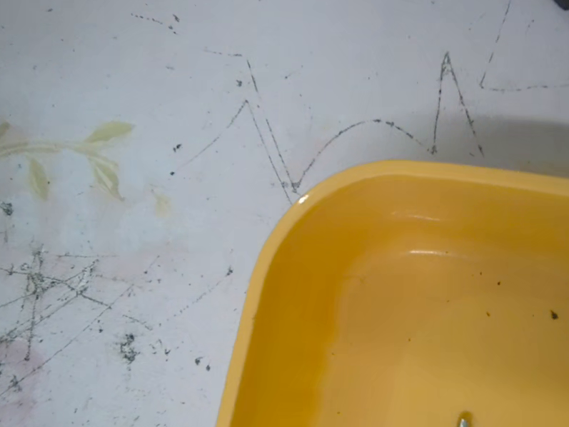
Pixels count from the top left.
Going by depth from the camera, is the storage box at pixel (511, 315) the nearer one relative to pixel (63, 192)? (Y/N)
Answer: Y
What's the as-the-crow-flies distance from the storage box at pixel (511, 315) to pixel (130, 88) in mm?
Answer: ~239 millimetres
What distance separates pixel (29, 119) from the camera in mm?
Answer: ~331 millimetres
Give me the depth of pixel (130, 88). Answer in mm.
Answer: ~309 millimetres
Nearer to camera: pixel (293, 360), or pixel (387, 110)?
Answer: pixel (293, 360)
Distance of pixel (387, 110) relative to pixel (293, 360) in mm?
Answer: ~124 millimetres
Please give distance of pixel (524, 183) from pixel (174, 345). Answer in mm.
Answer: ~185 millimetres
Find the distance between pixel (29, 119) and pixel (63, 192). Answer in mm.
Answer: ~52 millimetres
